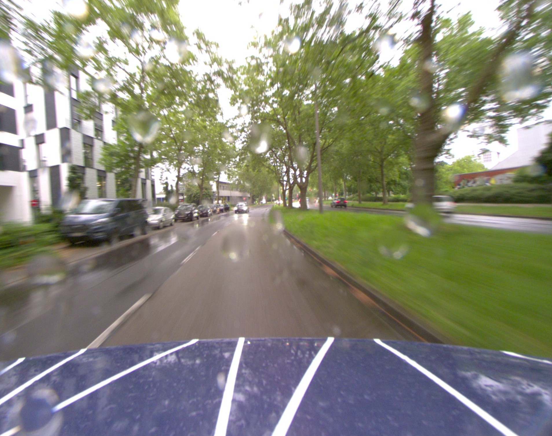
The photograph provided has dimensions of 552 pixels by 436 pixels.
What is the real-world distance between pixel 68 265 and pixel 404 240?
30.4ft

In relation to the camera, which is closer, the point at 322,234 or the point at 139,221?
the point at 322,234

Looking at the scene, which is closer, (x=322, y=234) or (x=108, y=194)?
(x=322, y=234)

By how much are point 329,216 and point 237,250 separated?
6.66 meters

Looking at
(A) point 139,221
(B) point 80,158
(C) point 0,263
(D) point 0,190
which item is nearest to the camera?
(C) point 0,263

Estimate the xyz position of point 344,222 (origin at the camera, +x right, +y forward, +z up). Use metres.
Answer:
(2.62, 11.10, -0.14)

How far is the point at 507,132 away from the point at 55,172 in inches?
1682

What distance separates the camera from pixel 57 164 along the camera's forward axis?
24493mm

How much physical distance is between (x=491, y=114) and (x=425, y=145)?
828 inches

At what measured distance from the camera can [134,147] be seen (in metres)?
17.5

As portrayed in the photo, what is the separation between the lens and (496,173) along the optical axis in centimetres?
3805

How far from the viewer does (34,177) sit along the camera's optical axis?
2685 centimetres

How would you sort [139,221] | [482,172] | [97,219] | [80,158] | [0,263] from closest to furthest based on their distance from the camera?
1. [0,263]
2. [97,219]
3. [139,221]
4. [80,158]
5. [482,172]

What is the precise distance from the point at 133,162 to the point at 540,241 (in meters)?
21.6

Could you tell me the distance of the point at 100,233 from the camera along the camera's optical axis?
1012 centimetres

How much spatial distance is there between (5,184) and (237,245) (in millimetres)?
20751

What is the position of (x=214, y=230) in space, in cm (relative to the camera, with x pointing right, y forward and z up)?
(-383, 1563, -77)

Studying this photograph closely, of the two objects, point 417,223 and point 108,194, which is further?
point 108,194

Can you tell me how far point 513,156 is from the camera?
134ft

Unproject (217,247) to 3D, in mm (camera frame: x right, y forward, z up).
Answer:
(-2296, 9900, -1106)

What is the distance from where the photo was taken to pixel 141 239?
39.9ft

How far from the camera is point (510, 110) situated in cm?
2105

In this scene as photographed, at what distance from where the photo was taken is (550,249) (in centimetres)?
517
